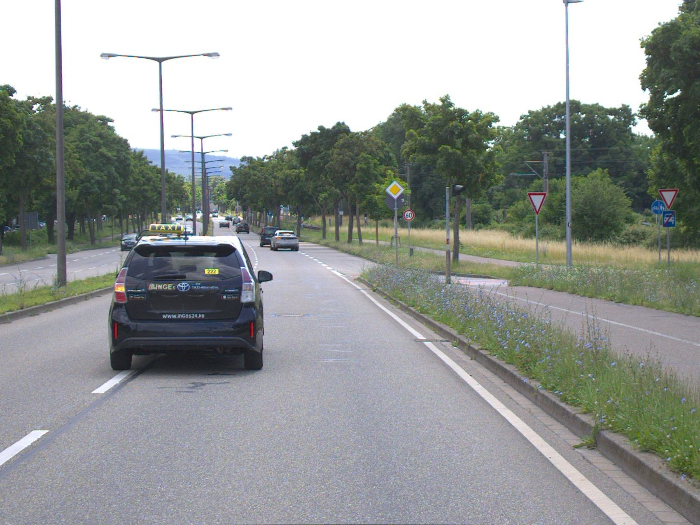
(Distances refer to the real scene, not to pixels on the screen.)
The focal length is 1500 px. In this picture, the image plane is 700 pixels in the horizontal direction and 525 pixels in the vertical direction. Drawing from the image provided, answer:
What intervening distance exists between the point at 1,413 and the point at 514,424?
14.6ft

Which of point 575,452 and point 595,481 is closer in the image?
point 595,481

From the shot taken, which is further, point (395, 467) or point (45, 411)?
point (45, 411)

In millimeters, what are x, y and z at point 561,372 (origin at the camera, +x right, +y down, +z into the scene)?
(1970, 1014, 13959)

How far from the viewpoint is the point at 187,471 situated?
9.88m

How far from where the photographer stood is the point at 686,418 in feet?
32.6

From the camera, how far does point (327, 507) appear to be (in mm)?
8591

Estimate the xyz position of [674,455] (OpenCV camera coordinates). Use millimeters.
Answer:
(2030, 1198, 9395)

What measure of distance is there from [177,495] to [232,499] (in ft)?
1.16

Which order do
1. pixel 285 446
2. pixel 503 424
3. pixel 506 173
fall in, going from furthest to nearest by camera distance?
1. pixel 506 173
2. pixel 503 424
3. pixel 285 446

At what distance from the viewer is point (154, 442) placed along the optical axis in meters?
11.2

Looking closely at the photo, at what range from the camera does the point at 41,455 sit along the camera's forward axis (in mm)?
10607

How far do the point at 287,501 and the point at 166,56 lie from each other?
64.4 m

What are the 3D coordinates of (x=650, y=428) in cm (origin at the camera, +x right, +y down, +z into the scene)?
(199, 109, 994)

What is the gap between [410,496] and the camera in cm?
887

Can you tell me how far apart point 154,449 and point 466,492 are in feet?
9.08

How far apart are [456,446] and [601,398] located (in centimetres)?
155

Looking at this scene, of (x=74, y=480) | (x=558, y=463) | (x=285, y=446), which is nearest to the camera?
(x=74, y=480)

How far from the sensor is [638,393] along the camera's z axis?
1128 cm

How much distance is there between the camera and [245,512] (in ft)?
27.7

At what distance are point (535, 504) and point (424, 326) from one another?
17.7 metres

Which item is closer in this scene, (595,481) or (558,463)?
(595,481)

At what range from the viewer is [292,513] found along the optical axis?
27.5 ft
